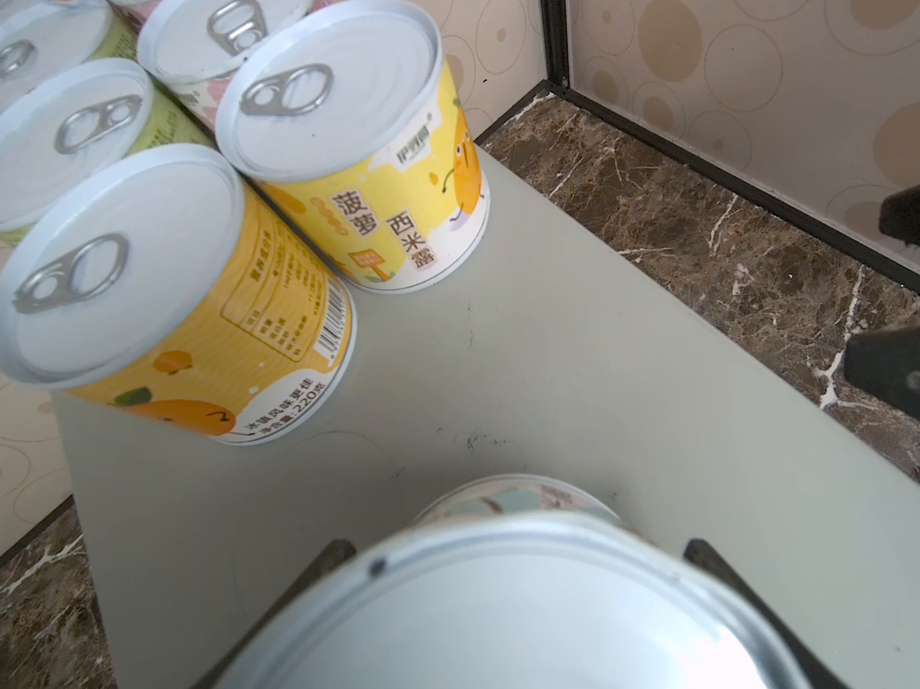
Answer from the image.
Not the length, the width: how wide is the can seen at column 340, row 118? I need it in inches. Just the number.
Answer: 2.6
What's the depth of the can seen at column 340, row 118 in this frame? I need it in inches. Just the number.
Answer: 4.8
